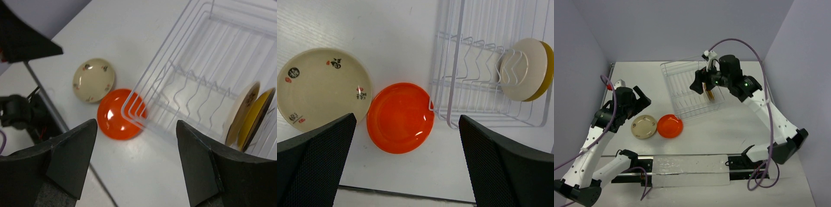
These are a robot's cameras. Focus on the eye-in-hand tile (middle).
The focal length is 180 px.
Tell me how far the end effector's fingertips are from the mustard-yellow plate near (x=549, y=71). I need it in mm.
The gap is 377 mm.
